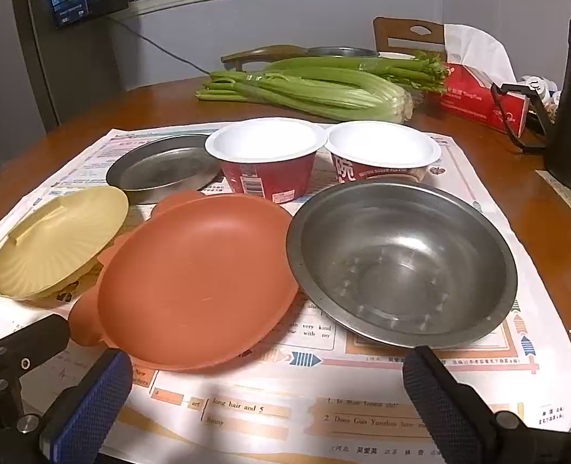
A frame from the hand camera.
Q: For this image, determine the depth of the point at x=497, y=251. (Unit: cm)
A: 19.0 centimetres.
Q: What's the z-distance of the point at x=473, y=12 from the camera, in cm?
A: 97.2 centimetres.
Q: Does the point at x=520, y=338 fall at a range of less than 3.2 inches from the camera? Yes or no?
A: No.
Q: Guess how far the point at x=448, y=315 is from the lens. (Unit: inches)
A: 7.7 inches.
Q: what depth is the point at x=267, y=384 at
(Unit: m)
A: 0.170 metres.
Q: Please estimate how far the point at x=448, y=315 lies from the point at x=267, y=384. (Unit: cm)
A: 12.3 centimetres.
